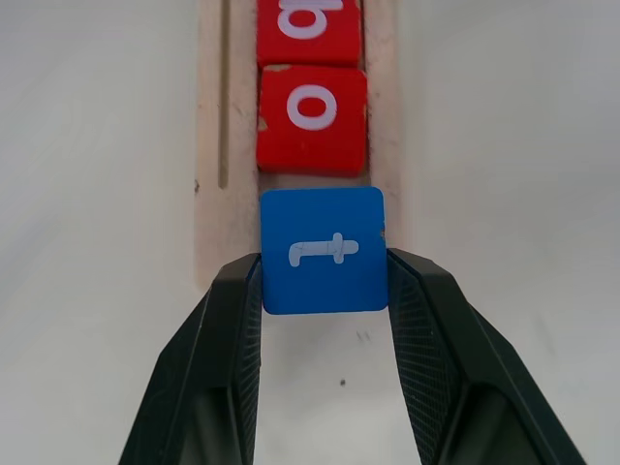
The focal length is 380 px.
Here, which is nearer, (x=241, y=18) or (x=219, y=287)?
(x=219, y=287)

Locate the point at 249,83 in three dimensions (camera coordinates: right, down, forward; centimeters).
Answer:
(-1.7, -4.7, 12.0)

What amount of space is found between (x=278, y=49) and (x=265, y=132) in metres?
0.026

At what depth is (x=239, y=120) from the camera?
0.391ft

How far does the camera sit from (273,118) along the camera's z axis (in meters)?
0.115

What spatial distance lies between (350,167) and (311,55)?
37 millimetres

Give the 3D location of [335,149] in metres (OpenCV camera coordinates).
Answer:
(0.009, -0.024, 0.113)

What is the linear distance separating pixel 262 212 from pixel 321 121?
0.117 feet

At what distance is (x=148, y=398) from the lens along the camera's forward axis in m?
0.059

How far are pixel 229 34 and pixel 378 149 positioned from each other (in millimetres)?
61

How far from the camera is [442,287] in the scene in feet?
0.238

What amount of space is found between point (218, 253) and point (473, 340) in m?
0.076

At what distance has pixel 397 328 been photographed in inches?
3.59

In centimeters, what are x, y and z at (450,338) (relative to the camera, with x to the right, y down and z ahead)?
(2.4, 1.7, 6.2)

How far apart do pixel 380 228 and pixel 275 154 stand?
3.9cm

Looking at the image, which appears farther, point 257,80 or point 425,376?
point 257,80

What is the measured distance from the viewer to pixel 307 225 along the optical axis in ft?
0.314

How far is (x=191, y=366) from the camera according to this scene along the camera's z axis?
61 millimetres

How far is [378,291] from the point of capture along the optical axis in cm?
9.4

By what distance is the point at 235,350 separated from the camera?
6.2 centimetres

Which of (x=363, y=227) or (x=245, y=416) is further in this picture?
(x=363, y=227)
